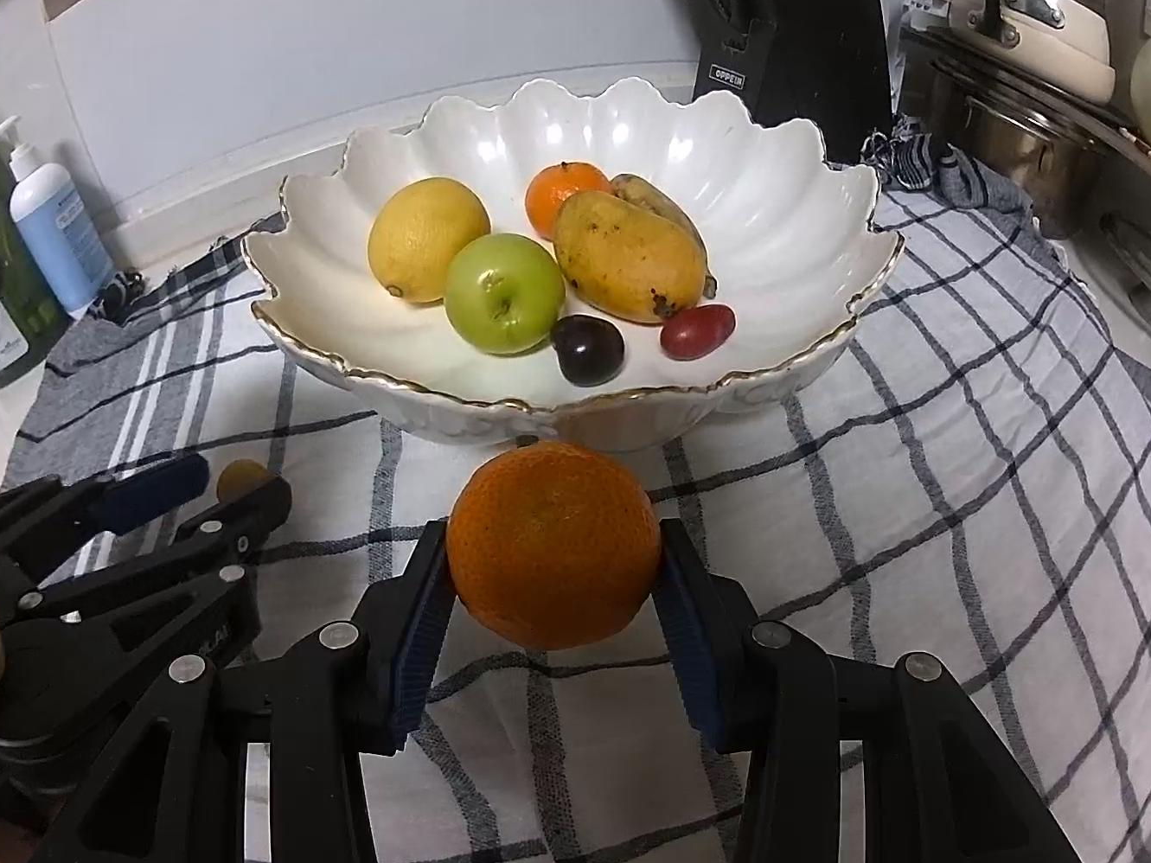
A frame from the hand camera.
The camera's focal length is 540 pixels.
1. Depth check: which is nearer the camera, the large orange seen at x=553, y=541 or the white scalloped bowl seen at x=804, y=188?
large orange
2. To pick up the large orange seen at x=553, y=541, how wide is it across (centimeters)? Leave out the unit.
4.3
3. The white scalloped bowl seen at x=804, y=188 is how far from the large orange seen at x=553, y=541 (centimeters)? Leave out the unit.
23.5
